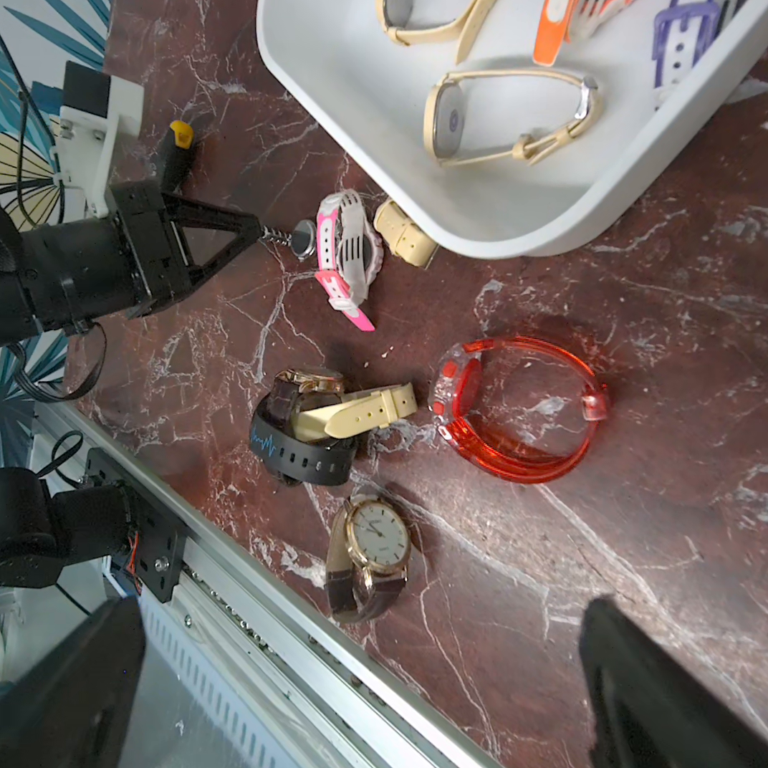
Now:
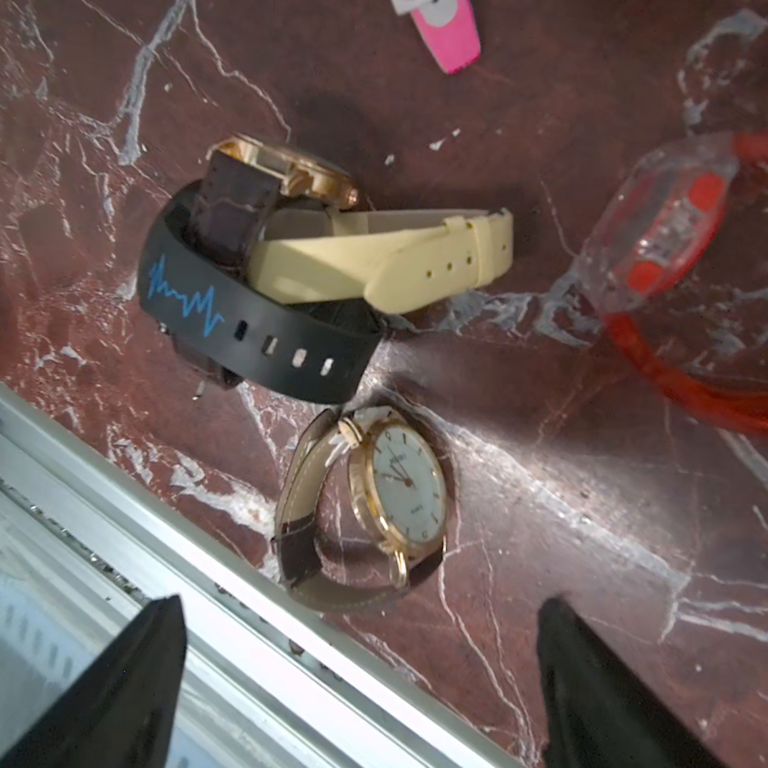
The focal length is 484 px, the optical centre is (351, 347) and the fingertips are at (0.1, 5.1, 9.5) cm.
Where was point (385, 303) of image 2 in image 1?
[339, 435]
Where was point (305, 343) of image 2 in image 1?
[319, 459]
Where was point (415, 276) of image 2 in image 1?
[349, 421]
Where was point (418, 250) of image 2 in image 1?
[350, 409]
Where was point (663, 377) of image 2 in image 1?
[479, 458]
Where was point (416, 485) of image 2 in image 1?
[385, 536]
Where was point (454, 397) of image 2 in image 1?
[411, 487]
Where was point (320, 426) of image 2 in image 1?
[342, 510]
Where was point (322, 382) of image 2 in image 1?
[330, 475]
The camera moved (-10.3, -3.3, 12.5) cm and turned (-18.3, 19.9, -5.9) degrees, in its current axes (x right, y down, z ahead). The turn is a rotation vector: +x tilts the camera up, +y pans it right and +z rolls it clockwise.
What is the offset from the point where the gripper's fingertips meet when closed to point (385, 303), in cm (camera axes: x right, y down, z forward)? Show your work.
Match in image 1: (339, 435)
Lens distortion: small
Without the rotation = (339, 435) rotated by (18.3, -19.9, 5.9) degrees = (160, 267)
Disparity in x = 160 − 385 = -225 px
Pixels from centre = 160 − 351 = -191 px
Depth = (focal length × move right − pixels from centre × move ahead) / disparity = (484 × (-10.3) − (-191) × 12.5) / (-225) = (-4985.2 − (-2387.5)) / (-225) = -2597.7 / (-225) = 11.5 cm
Right of the camera = (x − centre x) × depth / focal length = (385 − 351) × 11.5 / 484 = 0.8 cm
Down from the camera = (y − centre y) × depth / focal length = (303 − 347) × 11.5 / 484 = -1.0 cm
From the fingertips = (right, down, depth) − fingertips = (0.8, -1.0, 11.5) − (0.1, 5.1, 9.5) = (0.7, -6.1, 2.0) cm
Between the fingers? no
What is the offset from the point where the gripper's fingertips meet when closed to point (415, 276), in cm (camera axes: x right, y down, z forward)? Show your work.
Match in image 1: (349, 421)
Lens distortion: small
Without the rotation = (349, 421) rotated by (18.3, -19.9, 5.9) degrees = (172, 253)
Disparity in x = 172 − 415 = -243 px
Pixels from centre = 172 − 351 = -179 px
Depth = (focal length × move right − pixels from centre × move ahead) / disparity = (484 × (-10.3) − (-179) × 12.5) / (-243) = (-4985.2 − (-2237.5)) / (-243) = -2747.7 / (-243) = 11.3 cm
Right of the camera ≈ 1.5 cm
Down from the camera ≈ -1.5 cm
From the fingertips = (right, down, depth) − fingertips = (1.5, -1.5, 11.3) − (0.1, 5.1, 9.5) = (1.4, -6.6, 1.8) cm
Between the fingers? no
